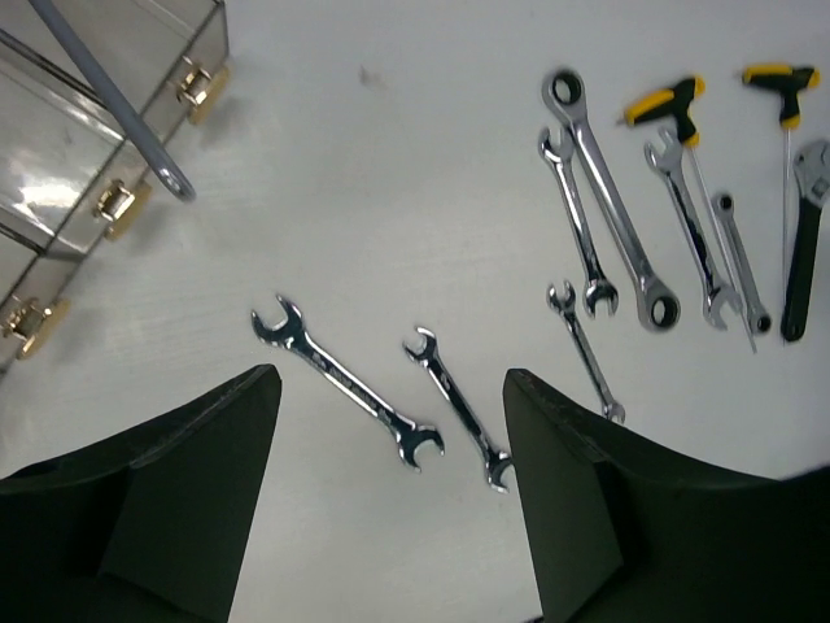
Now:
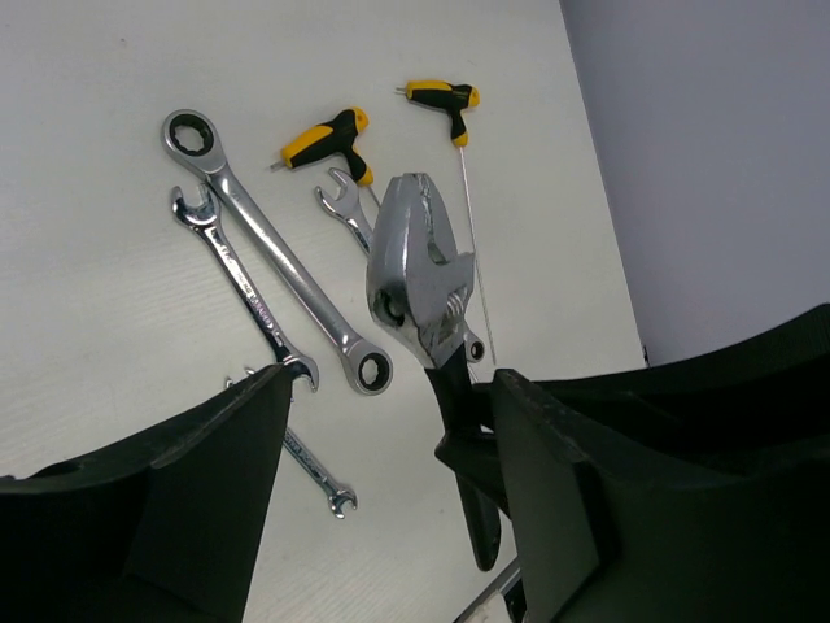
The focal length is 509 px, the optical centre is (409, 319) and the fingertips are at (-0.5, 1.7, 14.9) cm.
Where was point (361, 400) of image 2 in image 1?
[648, 333]
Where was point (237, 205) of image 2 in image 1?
[585, 150]
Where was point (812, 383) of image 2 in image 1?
out of view
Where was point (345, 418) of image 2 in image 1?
[632, 345]
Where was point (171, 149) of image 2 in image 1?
[549, 97]
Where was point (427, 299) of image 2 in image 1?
out of view
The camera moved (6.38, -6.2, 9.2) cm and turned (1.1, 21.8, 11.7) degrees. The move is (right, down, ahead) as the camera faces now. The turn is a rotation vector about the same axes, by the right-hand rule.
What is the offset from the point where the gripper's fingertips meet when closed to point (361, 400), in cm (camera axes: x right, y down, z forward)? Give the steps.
Match in image 1: (648, 333)
Lens distortion: small
With the camera's turn undone = (648, 333) rotated by (-1.1, -21.8, -11.7) degrees = (439, 316)
Parallax in y = 316 - 400 = -84 px
Pixels from centre = 316 - 319 = -3 px
Depth = (focal length · move down - pixels from centre · move ahead) / parallax = (509 · (-6.2) - (-3) · 9.2) / (-84) = (-3155.8 - (-27.6)) / (-84) = -3128.2 / (-84) = 37.2 cm
Right of the camera = (x - centre x) · depth / focal length = (361 - 409) · 37.2 / 509 = -3.5 cm
Down from the camera = (y - centre y) · depth / focal length = (400 - 319) · 37.2 / 509 = 5.9 cm
Offset = (right, down, depth) - fingertips = (-3.5, 5.9, 37.2) - (-0.5, 1.7, 14.9) = (-3.0, 4.2, 22.3) cm
Would the fingertips close on that exact spot? no
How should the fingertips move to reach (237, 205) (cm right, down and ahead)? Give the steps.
Match in image 1: (585, 150)
Lens distortion: small
With the camera's turn undone = (585, 150) rotated by (-1.1, -21.8, -11.7) degrees = (351, 156)
Parallax in x = 351 - 237 = 114 px
Pixels from centre = 351 - 409 = -58 px
Depth = (focal length · move right - pixels from centre · move ahead) / parallax = (509 · 6.38 - (-58) · 9.2) / 114 = (3247.42 - (-533.6)) / 114 = 3781.02 / 114 = 33.2 cm
Right of the camera = (x - centre x) · depth / focal length = (237 - 409) · 33.2 / 509 = -11.2 cm
Down from the camera = (y - centre y) · depth / focal length = (205 - 319) · 33.2 / 509 = -7.4 cm
Offset = (right, down, depth) - fingertips = (-11.2, -7.4, 33.2) - (-0.5, 1.7, 14.9) = (-10.7, -9.1, 18.3) cm
Would the fingertips close on that exact spot? no
